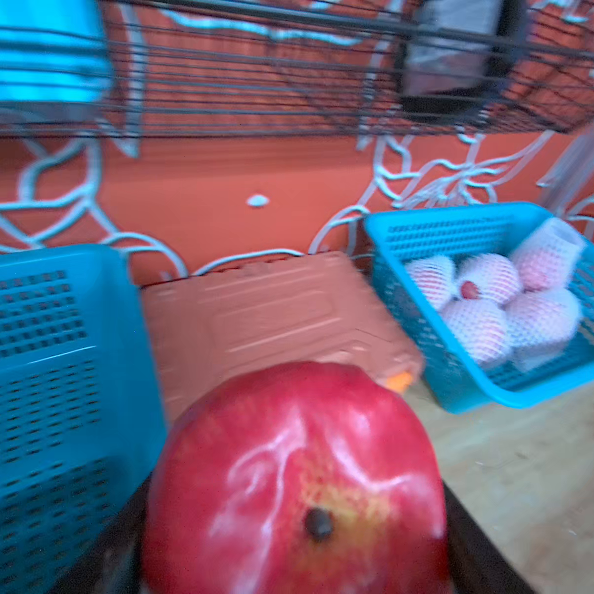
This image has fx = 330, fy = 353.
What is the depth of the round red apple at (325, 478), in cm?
6.8
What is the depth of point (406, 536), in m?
0.064
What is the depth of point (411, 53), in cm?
21.6
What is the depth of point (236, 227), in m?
0.378
